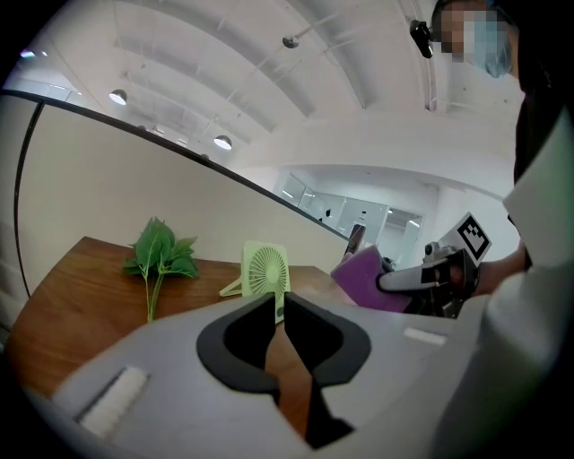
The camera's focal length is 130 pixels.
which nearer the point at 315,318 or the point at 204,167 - the point at 315,318
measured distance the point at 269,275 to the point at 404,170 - 225 cm
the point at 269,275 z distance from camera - 25 cm
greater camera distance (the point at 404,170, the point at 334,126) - the point at 334,126
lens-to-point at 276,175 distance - 349 cm
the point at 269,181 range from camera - 364 cm
